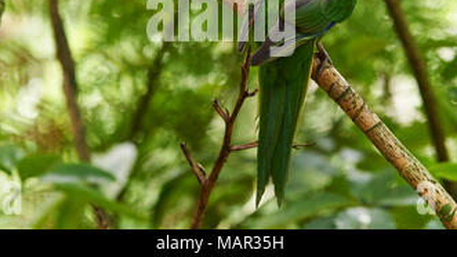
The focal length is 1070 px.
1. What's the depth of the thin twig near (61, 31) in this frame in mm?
The camera is separated from the thin twig near (61, 31) by 1164mm.
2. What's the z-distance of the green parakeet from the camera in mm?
Seen from the camera, the green parakeet lies at a depth of 753mm.
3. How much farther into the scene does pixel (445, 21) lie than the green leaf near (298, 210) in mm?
The difference in camera distance, pixel (445, 21) minus the green leaf near (298, 210), is 225mm.
